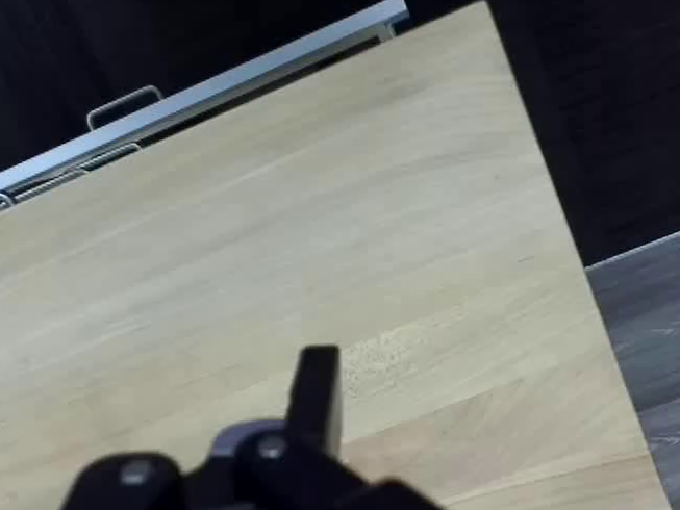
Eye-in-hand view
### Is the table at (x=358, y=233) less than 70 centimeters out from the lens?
yes

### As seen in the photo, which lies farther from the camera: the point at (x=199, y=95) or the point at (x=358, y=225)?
the point at (x=199, y=95)

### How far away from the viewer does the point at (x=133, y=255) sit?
33.3 centimeters

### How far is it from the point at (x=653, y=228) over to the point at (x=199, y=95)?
75.6 centimeters

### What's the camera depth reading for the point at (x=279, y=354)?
33.6 centimeters

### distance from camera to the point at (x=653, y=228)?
123.7 centimeters

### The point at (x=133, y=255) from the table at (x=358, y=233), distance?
9.6 centimeters

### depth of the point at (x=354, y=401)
33.8 centimeters

